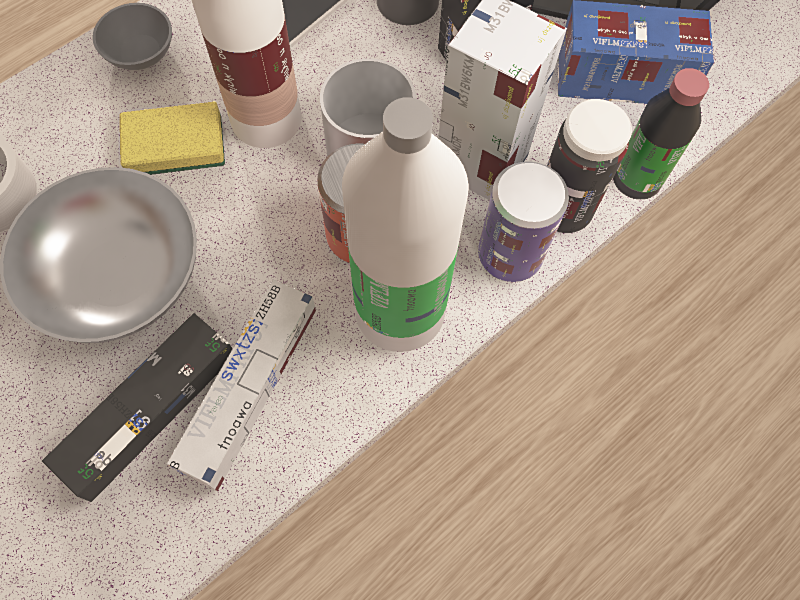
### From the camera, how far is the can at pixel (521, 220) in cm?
65.4 cm

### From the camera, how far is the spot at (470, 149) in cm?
74.1 cm

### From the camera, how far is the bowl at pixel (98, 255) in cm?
76.5 cm

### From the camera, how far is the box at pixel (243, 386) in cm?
68.1 cm

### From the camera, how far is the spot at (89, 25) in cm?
202.7 cm

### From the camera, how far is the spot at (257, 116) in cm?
76.8 cm

